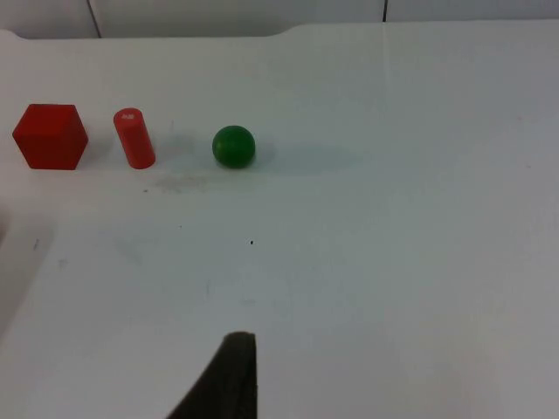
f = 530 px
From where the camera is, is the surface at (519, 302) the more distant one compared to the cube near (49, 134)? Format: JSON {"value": false}
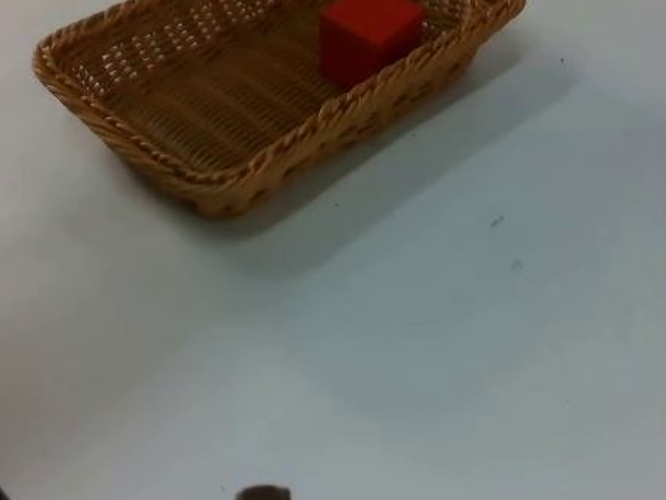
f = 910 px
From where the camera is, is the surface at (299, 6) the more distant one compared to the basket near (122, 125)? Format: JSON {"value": true}
